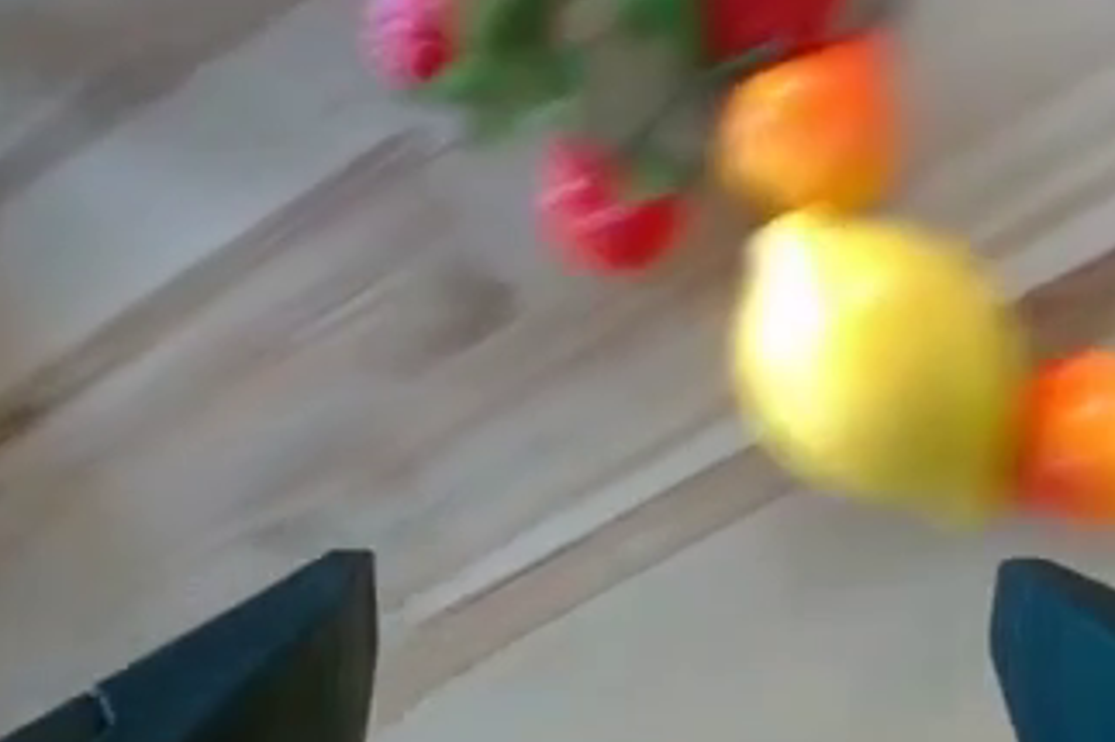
Which direction would be a mistaken instruction for sliding from the small orange fruit seen at (x=1102, y=474) over to the yellow lemon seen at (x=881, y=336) in this image, left or right? right
From the camera's viewpoint, should the yellow lemon be moved left or right to close the sideways gap to the small orange fruit seen at (x=1102, y=474)? right
If a horizontal line sweeps up the photo from its bottom edge, which would it touch first, the small orange fruit seen at (x=1102, y=474) or the yellow lemon? the small orange fruit
